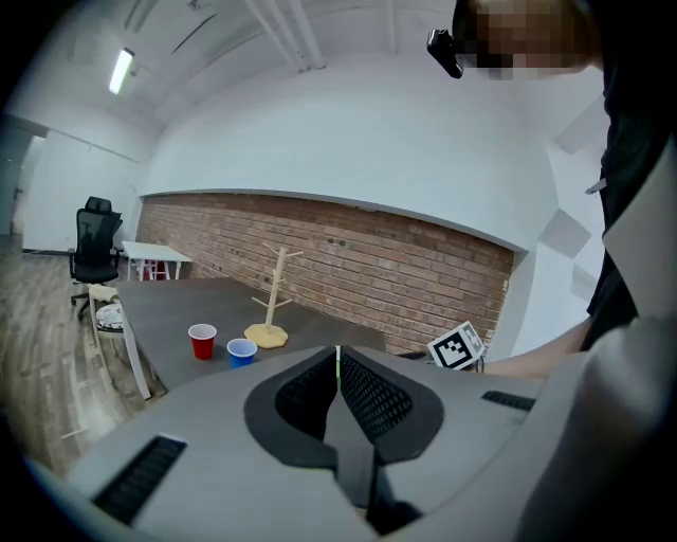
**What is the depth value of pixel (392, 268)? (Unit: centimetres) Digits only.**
88.1

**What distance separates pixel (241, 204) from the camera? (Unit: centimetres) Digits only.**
115.2

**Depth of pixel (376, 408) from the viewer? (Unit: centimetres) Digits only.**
6.5

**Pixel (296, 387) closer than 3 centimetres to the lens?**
No.

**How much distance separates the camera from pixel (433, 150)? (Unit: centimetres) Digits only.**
69.1

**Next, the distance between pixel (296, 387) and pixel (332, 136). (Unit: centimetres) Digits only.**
116.9

